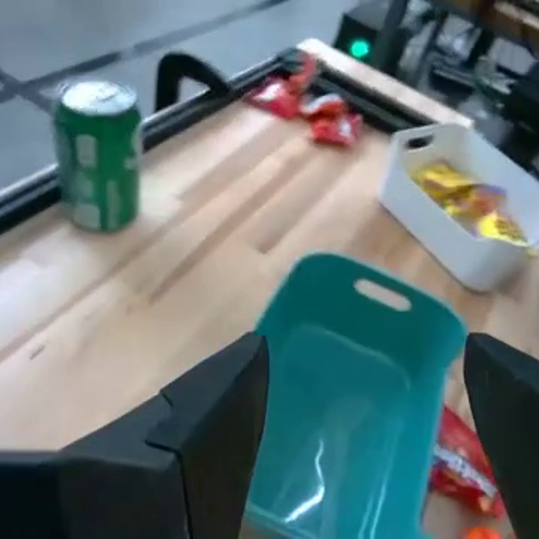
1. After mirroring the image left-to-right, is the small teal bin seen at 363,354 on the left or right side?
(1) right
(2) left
(2)
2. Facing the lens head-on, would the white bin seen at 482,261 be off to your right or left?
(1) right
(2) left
(2)
